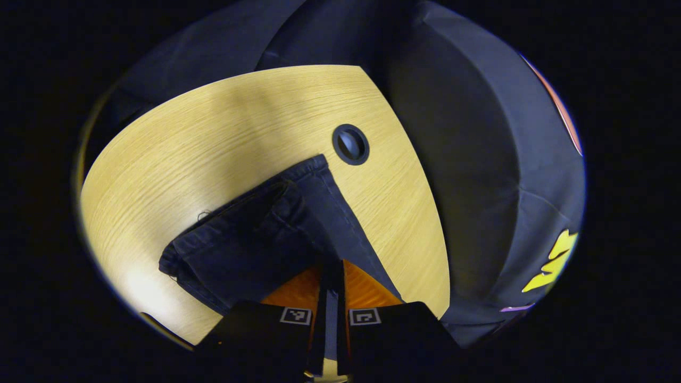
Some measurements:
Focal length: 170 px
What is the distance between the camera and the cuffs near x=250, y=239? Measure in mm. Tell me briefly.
120 mm from the camera.
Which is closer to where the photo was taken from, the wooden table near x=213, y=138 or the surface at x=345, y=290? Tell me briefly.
Closer: the surface at x=345, y=290
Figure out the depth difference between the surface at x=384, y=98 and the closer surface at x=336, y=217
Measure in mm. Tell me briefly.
That's about 102 mm.
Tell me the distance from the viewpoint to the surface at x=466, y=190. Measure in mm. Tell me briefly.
269 mm or so.
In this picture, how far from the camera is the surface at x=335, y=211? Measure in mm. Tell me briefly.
Looks like 176 mm.
